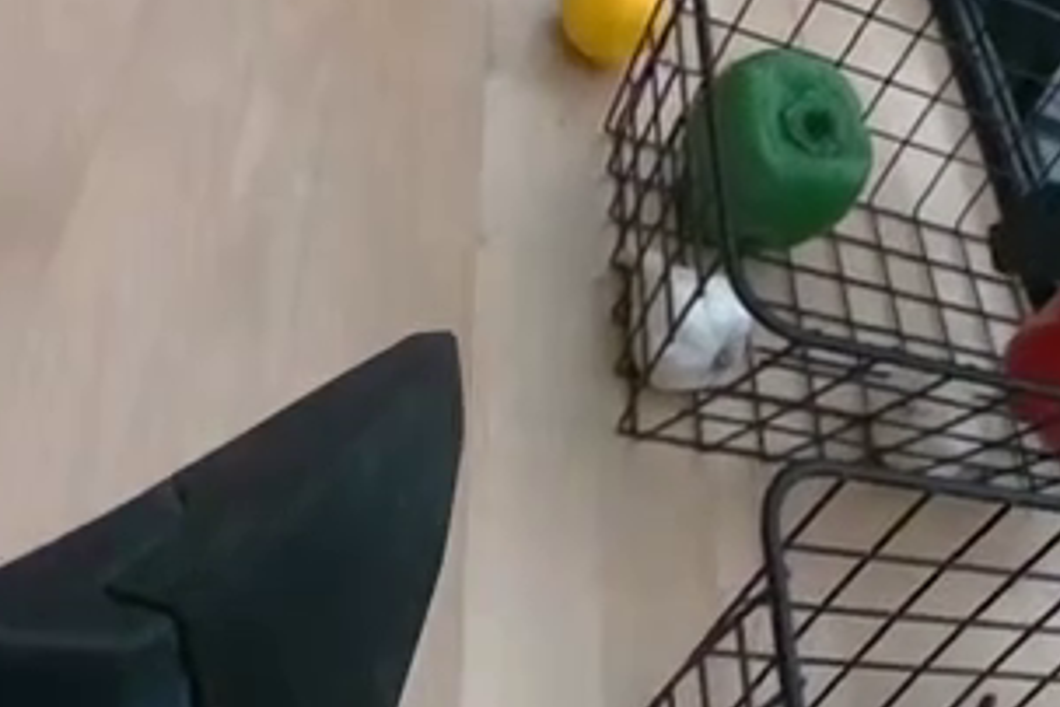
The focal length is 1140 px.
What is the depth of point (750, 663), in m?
0.386
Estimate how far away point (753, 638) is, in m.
0.395
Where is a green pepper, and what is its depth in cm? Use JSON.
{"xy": [781, 96], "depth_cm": 47.2}
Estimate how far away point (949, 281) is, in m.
0.576
